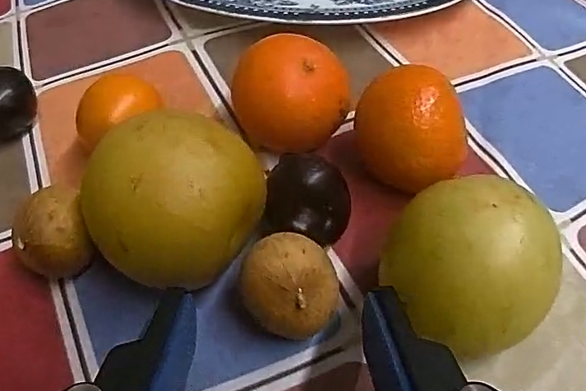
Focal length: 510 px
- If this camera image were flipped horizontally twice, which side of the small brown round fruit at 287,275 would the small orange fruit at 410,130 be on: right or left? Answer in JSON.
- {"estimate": "right"}
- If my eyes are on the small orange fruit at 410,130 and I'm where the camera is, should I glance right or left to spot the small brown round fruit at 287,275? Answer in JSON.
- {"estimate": "left"}
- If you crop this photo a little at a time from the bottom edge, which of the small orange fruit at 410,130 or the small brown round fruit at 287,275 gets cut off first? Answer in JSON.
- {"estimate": "the small brown round fruit"}
